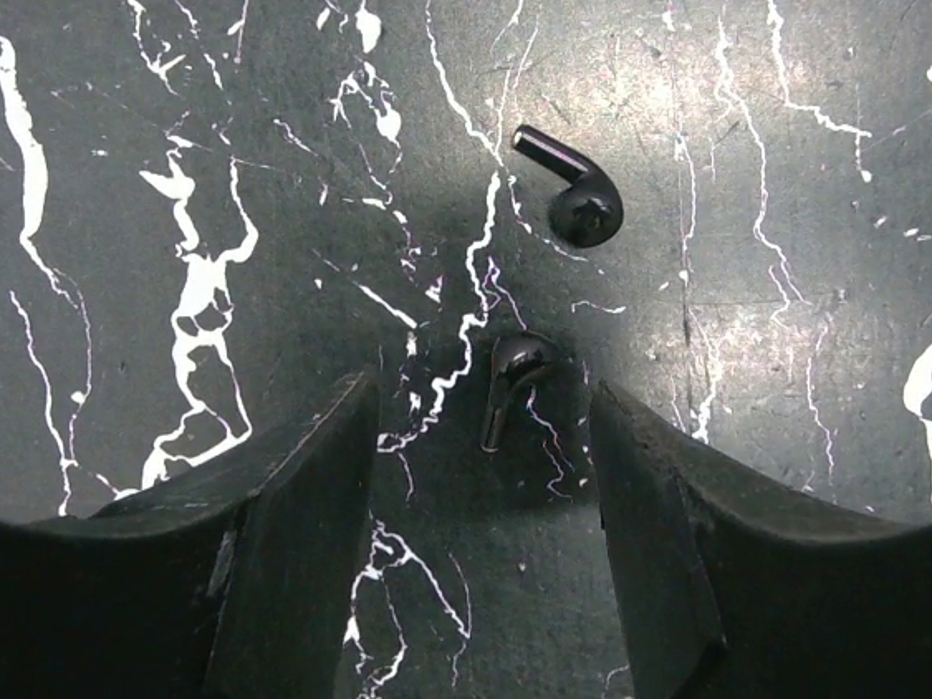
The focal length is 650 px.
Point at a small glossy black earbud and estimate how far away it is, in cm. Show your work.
Location: (585, 211)
Edge pixels: (551, 138), (600, 243)
Size in the image = √((600 - 551)² + (243 - 138)²) = 116 px
True size ≈ 2.7 cm
Depth = focal length × true size / size in the image = 650 × 2.7 / 116 = 15.1 cm
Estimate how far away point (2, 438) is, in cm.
17.7
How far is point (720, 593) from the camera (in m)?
0.063
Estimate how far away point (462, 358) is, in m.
0.165
